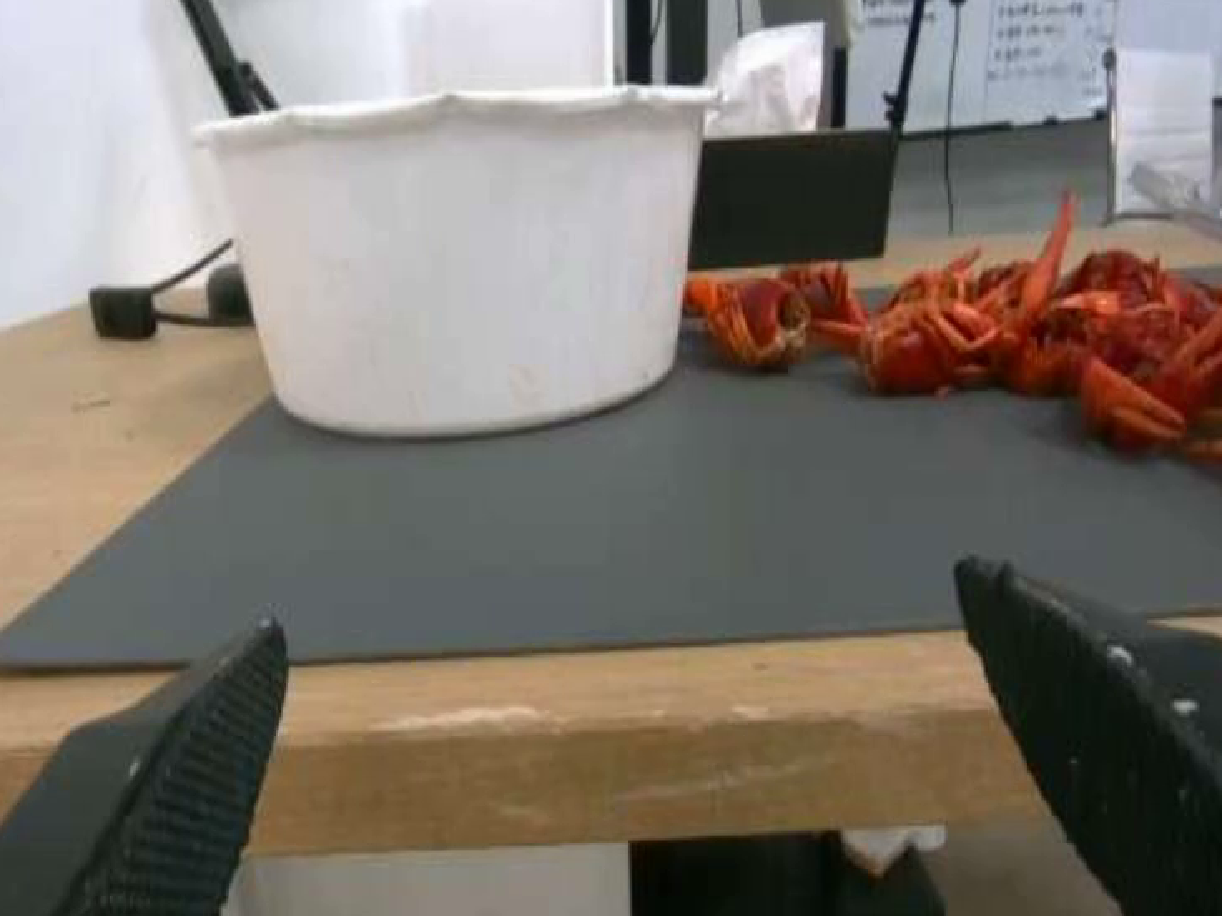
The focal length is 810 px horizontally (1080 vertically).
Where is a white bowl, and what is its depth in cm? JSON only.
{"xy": [456, 255], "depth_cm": 27.7}
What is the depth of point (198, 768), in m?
0.092
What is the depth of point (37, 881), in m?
0.072
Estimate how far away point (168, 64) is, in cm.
72.7
